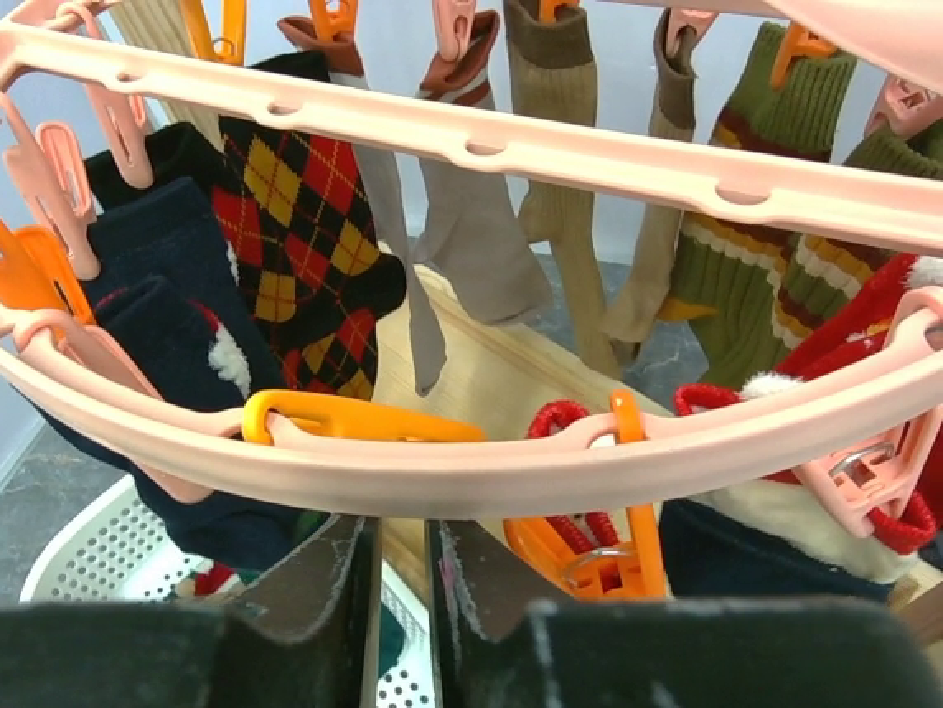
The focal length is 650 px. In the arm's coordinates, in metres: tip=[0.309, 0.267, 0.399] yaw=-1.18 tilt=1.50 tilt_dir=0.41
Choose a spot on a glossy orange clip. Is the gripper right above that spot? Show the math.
Glossy orange clip: pixel (319, 413)
Going straight down, the gripper lands at: (403, 487)
Error right in the picture: about -0.011 m
Error up in the picture: about 0.002 m
Picture right, in the arm's axes = (cos(yaw), sin(yaw)) = (cos(-1.18), sin(-1.18)) = (0.381, -0.925)
Picture up, in the arm's axes = (-sin(yaw), cos(yaw)) = (0.925, 0.381)
Move = error right * picture right + error up * picture up = -0.011 * (0.381, -0.925) + 0.002 * (0.925, 0.381) = (-0.002, 0.011) m
Goal = tip + move = (0.309, 0.267) + (-0.002, 0.011) = (0.307, 0.278) m
Length of the move = sqrt((-0.002)^2 + 0.011^2) = 0.011 m
Lined up (within 0.02 m)? 0.011 < 0.02, so yes
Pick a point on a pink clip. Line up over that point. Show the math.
Pink clip: pixel (454, 48)
Going straight down, the gripper lands at: (403, 487)
Error right in the picture: about 0.018 m
Error up in the picture: about 0.273 m
Picture right, in the arm's axes = (cos(yaw), sin(yaw)) = (cos(-1.18), sin(-1.18)) = (0.381, -0.925)
Picture up, in the arm's axes = (-sin(yaw), cos(yaw)) = (0.925, 0.381)
Move = error right * picture right + error up * picture up = 0.018 * (0.381, -0.925) + 0.273 * (0.925, 0.381) = (0.259, 0.087) m
Goal = tip + move = (0.309, 0.267) + (0.259, 0.087) = (0.568, 0.354) m
Length of the move = sqrt(0.259^2 + 0.087^2) = 0.273 m
Lined up to begin with (within 0.02 m)? 0.273 >= 0.02, so no
